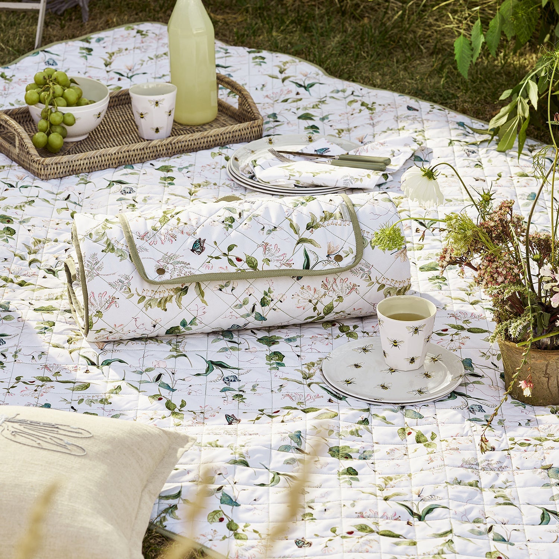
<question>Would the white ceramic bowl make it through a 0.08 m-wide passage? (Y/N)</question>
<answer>N.</answer>
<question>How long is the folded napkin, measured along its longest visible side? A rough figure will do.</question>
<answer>0.3 m.</answer>
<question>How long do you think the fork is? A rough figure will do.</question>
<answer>0.2 m.</answer>
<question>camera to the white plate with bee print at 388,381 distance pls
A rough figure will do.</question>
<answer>1.5 m.</answer>
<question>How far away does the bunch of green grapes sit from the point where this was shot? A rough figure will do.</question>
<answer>2.0 m.</answer>
